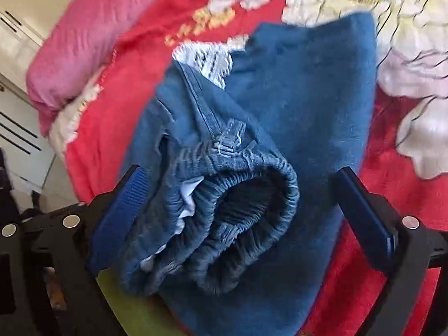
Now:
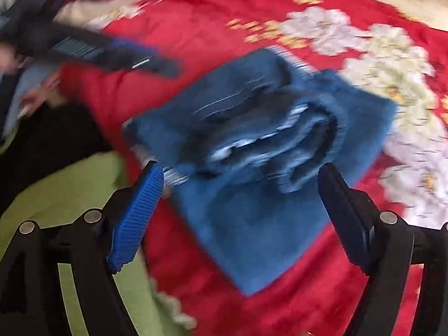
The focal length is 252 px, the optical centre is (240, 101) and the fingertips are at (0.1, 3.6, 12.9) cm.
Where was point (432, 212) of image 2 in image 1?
out of view
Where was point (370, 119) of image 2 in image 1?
[338, 62]
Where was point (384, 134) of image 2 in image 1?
[372, 69]
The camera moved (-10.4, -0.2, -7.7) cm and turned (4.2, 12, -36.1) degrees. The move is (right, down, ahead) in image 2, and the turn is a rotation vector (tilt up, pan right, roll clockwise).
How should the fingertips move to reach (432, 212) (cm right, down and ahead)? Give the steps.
Same point in image 1: out of view, so can't triangulate
Depth by eye ~ 16.7 cm
Right of the camera ~ 18.1 cm
Down from the camera ~ 10.5 cm
Offset = (right, down, depth) - fingertips = (18.1, 10.5, 16.7) - (0.1, 3.6, 12.9) = (18.0, 6.9, 3.8) cm
Would the fingertips close on that exact spot? no
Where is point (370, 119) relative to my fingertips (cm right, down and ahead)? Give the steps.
Same point in image 1: (338, 62)
Lens distortion: too large to triangulate
Depth by eye ~ 22.7 cm
Right of the camera ~ 13.0 cm
Down from the camera ~ 1.8 cm
Offset = (right, down, depth) - fingertips = (13.0, 1.8, 22.7) - (0.1, 3.6, 12.9) = (12.9, -1.8, 9.8) cm
Would the fingertips close on that exact spot? no
